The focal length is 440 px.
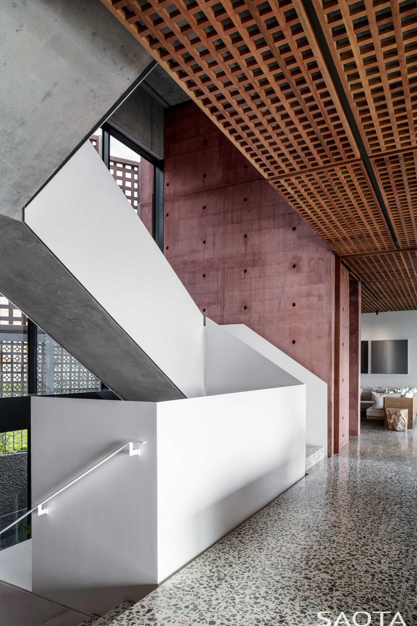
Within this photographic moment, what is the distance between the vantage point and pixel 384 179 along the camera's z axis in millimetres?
4148

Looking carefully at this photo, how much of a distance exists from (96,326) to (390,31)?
270cm

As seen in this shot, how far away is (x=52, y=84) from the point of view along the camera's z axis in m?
2.17

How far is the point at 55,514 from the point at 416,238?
5417 millimetres

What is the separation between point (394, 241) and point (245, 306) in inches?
104

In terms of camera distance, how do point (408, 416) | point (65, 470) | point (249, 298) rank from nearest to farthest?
point (65, 470) → point (249, 298) → point (408, 416)

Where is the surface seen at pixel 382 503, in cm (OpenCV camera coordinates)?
(174, 190, 440)

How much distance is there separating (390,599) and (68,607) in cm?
221

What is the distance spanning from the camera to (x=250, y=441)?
4.20 m

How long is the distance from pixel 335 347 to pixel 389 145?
13.4 ft

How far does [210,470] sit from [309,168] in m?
2.76

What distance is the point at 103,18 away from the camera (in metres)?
2.29

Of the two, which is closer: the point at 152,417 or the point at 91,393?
the point at 152,417

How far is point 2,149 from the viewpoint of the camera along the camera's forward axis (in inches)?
86.7

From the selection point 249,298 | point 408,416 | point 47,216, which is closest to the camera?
point 47,216

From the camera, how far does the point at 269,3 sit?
217cm

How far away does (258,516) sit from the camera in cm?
410

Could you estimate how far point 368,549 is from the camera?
11.0ft

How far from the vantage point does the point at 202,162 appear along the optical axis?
8.43m

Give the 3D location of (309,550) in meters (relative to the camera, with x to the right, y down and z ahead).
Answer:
(0.77, 1.80, 3.33)

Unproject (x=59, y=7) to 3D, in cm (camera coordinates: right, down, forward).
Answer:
(-69, -142, 205)

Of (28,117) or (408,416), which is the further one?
(408,416)
